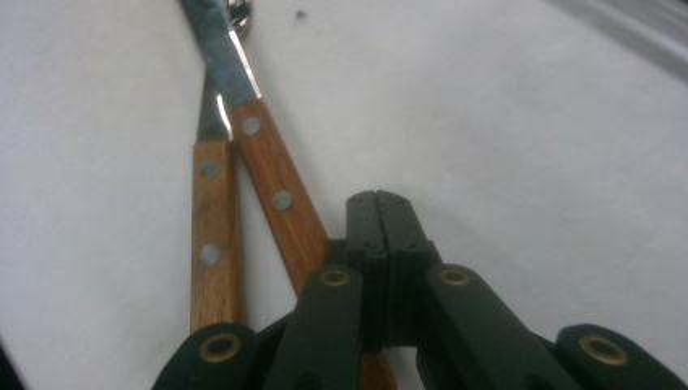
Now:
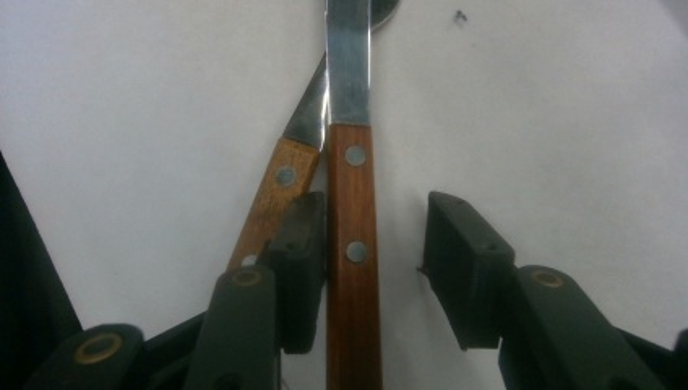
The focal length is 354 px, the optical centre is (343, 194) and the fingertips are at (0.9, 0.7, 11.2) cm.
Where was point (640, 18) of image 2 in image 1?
out of view
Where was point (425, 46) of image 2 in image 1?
[280, 44]
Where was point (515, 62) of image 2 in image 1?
[355, 35]
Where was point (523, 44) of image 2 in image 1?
[358, 20]
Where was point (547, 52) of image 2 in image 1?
[381, 19]
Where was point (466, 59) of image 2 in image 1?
[314, 45]
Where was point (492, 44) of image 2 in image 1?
[332, 28]
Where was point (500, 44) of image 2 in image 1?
[339, 26]
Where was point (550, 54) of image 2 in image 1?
[384, 20]
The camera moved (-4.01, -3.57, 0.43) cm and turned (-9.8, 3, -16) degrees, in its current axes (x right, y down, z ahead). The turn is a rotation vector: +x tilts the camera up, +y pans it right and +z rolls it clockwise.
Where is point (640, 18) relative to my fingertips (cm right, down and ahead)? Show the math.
Same point in image 1: out of view, so can't triangulate
Estimated depth ≈ 12.0 cm
Right of the camera = (x - centre x) · depth / focal length = (640 - 343) · 12.0 / 354 = 10.1 cm
Down from the camera = (y - centre y) · depth / focal length = (18 - 194) · 12.0 / 354 = -6.0 cm
Offset = (right, down, depth) - fingertips = (10.1, -6.0, 12.0) - (0.9, 0.7, 11.2) = (9.2, -6.7, 0.8) cm
Between the fingers? no
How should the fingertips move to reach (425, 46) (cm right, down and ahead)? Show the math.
Same point in image 1: (280, 44)
Lens distortion: small
Without the rotation = (280, 44) rotated by (9.8, -3, 16) degrees = (311, -51)
Shift in x = 311 - 425 = -114 px
Pixels from centre = 311 - 343 = -32 px
Depth = (focal length · move right - pixels from centre · move ahead) / shift = (354 · (-4.01) - (-32) · 0.43) / (-114) = (-1419.54 - (-13.76)) / (-114) = -1405.78 / (-114) = 12.3 cm
Right of the camera = (x - centre x) · depth / focal length = (425 - 343) · 12.3 / 354 = 2.8 cm
Down from the camera = (y - centre y) · depth / focal length = (46 - 194) · 12.3 / 354 = -5.1 cm
Offset = (right, down, depth) - fingertips = (2.8, -5.1, 12.3) - (0.9, 0.7, 11.2) = (1.9, -5.8, 1.1) cm
Between the fingers? no
